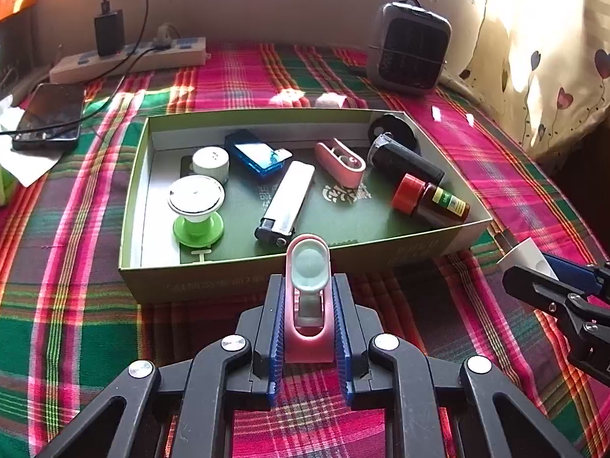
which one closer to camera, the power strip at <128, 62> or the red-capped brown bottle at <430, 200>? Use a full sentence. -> Measured from the camera, the closer of the power strip at <128, 62> and the red-capped brown bottle at <430, 200> is the red-capped brown bottle.
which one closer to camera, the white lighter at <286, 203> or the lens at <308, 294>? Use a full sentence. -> Measured from the camera, the closer of the white lighter at <286, 203> and the lens at <308, 294> is the lens.
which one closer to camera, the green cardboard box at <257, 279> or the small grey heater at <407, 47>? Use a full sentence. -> Measured from the camera, the closer of the green cardboard box at <257, 279> and the small grey heater at <407, 47> is the green cardboard box.
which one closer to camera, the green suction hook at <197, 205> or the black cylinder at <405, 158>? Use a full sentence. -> Measured from the camera, the closer of the green suction hook at <197, 205> and the black cylinder at <405, 158> is the green suction hook.
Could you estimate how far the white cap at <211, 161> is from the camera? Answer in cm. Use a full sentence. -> In this image, the depth of the white cap at <211, 161> is roughly 21 centimeters.
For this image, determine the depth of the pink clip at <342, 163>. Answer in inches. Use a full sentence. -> The distance from the camera to the pink clip at <342, 163> is 9 inches.
